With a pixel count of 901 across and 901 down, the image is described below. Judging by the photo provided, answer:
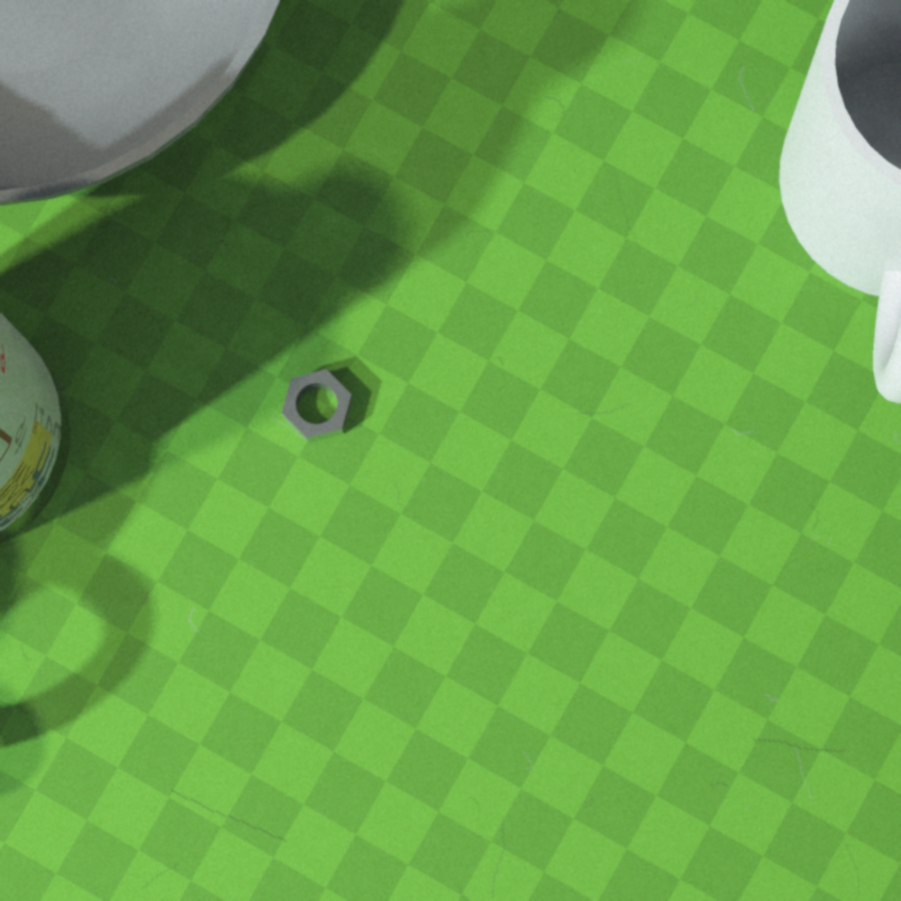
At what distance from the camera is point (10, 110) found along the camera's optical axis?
0.708 meters

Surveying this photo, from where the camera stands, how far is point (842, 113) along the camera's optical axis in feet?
1.972

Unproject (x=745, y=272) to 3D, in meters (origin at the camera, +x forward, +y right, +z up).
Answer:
(0.701, 0.077, 0.046)

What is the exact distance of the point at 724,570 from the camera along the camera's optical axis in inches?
27.12

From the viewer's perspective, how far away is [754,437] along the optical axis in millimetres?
694

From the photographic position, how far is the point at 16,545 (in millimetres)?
695

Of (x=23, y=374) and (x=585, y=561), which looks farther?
(x=585, y=561)

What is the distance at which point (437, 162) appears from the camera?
0.708 metres

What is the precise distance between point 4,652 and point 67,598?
21mm

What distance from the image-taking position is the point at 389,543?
692mm

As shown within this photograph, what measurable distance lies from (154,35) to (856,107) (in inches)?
7.27

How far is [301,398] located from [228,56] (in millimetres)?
90

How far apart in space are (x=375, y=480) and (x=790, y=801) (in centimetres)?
13.3

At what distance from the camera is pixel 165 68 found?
0.702 meters

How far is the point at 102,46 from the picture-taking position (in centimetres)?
71.1

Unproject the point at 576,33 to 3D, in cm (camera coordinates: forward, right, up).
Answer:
(71.2, 3.3, 11.0)

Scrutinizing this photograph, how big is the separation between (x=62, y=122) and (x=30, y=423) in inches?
3.84

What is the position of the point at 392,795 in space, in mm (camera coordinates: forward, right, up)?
(682, -15, -87)

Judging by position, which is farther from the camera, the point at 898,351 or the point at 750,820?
the point at 750,820

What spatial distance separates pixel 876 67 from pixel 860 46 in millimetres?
28

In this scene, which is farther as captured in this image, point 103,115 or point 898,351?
point 103,115
